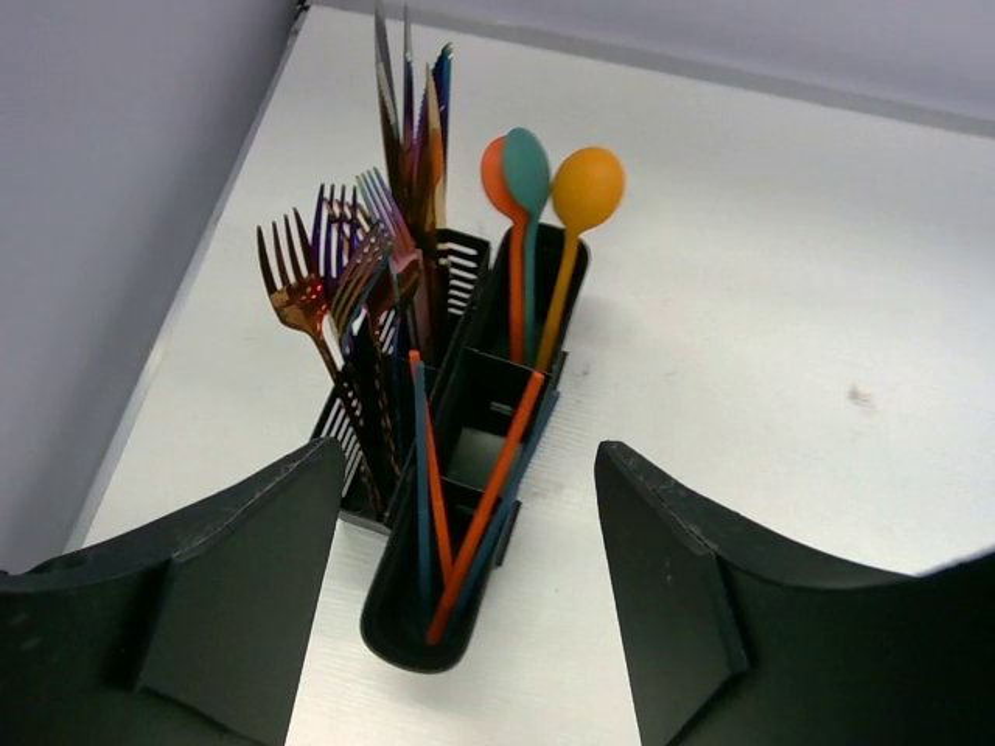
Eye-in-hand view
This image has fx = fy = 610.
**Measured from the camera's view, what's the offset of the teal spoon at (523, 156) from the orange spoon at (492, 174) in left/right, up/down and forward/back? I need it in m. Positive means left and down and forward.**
(-0.016, -0.010, 0.000)

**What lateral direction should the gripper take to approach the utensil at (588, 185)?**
right

